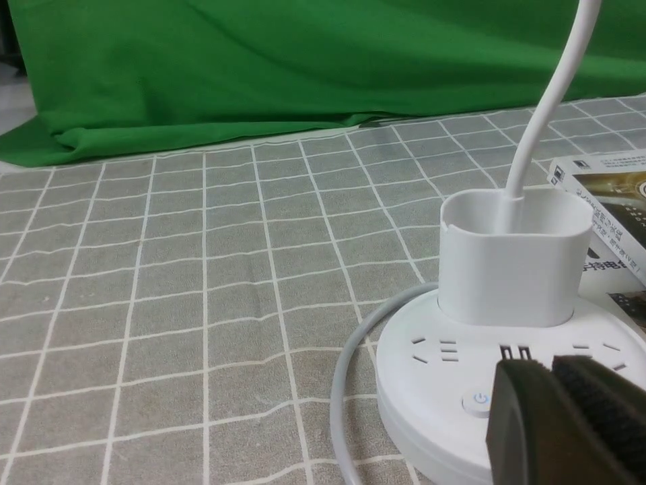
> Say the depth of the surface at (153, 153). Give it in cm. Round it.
About 60 cm.
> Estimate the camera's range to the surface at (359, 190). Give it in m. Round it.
The depth is 0.50 m.
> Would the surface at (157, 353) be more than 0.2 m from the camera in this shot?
Yes
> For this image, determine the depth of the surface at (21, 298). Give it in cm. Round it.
41 cm from the camera.
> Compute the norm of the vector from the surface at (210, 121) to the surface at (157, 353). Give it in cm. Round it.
Somewhere around 34 cm.
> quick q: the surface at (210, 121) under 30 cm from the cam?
No
